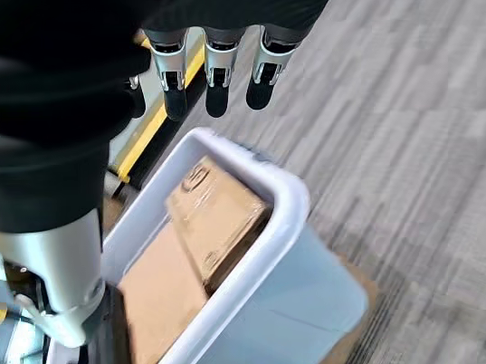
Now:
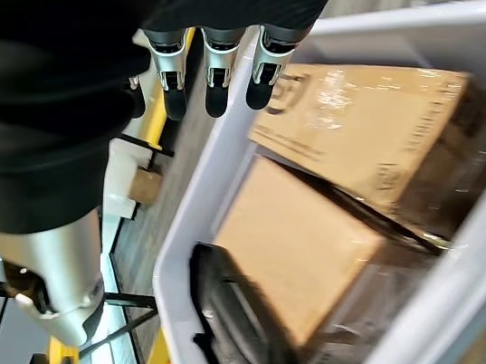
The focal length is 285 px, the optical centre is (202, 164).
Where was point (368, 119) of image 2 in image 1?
[220, 216]
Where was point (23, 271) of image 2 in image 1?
on the gripper
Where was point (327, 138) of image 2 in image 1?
[199, 221]
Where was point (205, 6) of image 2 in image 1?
on the gripper
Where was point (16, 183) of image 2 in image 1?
on the gripper
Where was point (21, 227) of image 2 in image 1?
on the gripper
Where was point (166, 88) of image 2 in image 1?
on the gripper
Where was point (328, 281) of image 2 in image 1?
[169, 331]
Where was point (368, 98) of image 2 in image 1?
[225, 201]
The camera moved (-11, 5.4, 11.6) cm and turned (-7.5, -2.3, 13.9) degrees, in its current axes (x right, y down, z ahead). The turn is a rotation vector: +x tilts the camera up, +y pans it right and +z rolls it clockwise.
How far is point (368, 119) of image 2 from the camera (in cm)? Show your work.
Match in image 1: (220, 216)
Lens distortion: small
Corrected for the turn = (220, 216) rotated by (7.5, 2.3, -13.9) degrees = (238, 171)
Disparity in x = 238 - 368 = -130 px
Pixels from centre = 238 - 202 = 36 px
Depth = (focal length * move right - pixels from centre * move ahead) / disparity = (285 * (-11) - 36 * 11.6) / (-130) = (-3135 - 417.6) / (-130) = -3552.6 / (-130) = 27.3 cm
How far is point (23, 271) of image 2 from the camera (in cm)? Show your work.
Match in image 1: it moves with the camera, so can't triangulate
Depth by eye: about 7.3 cm
